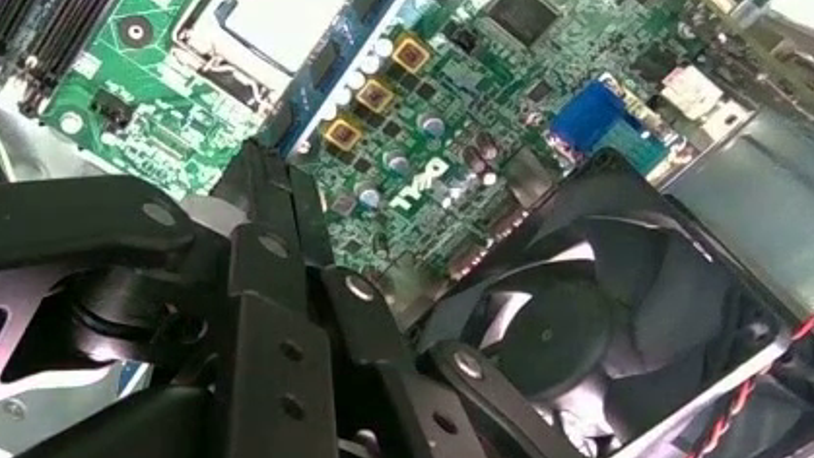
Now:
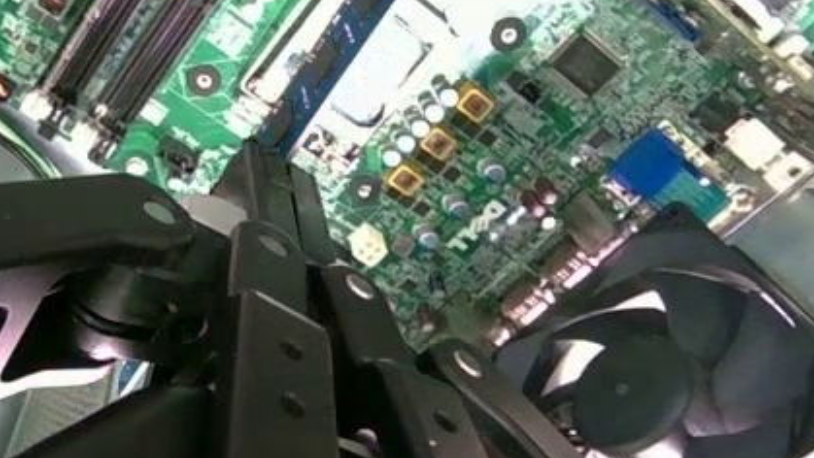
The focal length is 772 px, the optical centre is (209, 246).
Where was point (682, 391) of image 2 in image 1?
[604, 334]
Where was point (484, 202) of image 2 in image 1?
[426, 159]
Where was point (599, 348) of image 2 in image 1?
[528, 297]
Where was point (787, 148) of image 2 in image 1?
[725, 97]
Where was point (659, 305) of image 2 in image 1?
[590, 254]
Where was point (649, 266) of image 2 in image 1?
[581, 214]
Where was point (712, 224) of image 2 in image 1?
[650, 176]
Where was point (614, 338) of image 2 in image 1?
[544, 287]
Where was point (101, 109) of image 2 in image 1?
[32, 61]
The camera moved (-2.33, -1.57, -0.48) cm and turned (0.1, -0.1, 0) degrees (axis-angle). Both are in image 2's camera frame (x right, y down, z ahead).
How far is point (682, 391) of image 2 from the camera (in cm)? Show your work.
Match in image 1: (604, 334)
Lens distortion: small
With the camera's turn undone = (604, 334) rotated by (-0.1, 0.1, 0) degrees = (606, 335)
Shift in x = 606 − 682 = -76 px
Pixels from centre = 606 − 209 = 397 px
Depth = (focal length × move right − pixels from centre × move ahead) / shift = (772 × (-2.33) − 397 × (-0.48)) / (-76) = (-1798.76 − (-190.56)) / (-76) = -1608.2 / (-76) = 21.2 cm
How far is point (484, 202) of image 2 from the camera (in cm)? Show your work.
Match in image 1: (426, 159)
Lens distortion: small
With the camera's turn undone = (426, 159) rotated by (-0.1, 0.1, 0) degrees = (427, 160)
Shift in x = 427 − 484 = -57 px
Pixels from centre = 427 − 209 = 218 px
Depth = (focal length × move right − pixels from centre × move ahead) / shift = (772 × (-2.33) − 218 × (-0.48)) / (-57) = (-1798.76 − (-104.64)) / (-57) = -1694.12 / (-57) = 29.7 cm
